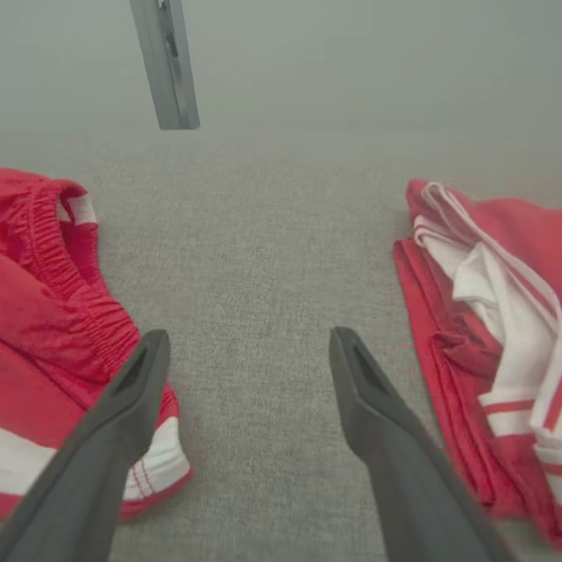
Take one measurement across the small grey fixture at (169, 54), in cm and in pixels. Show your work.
Actual size ≈ 6.9 cm
Edges: (143, 59), (188, 52)
Size in the image = √((188 − 143)² + (59 − 52)²) = 46 px
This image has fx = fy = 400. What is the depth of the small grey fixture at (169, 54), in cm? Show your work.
Depth = focal length × actual size / size in the image = 400 × 6.9 / 46 = 60.0 cm
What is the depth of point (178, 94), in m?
0.634
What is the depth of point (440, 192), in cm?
19.0
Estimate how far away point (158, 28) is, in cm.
56.8
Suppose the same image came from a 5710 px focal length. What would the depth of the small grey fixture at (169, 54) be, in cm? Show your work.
Depth = focal length × actual size / size in the image = 5710 × 6.9 / 46 = 856.5 cm
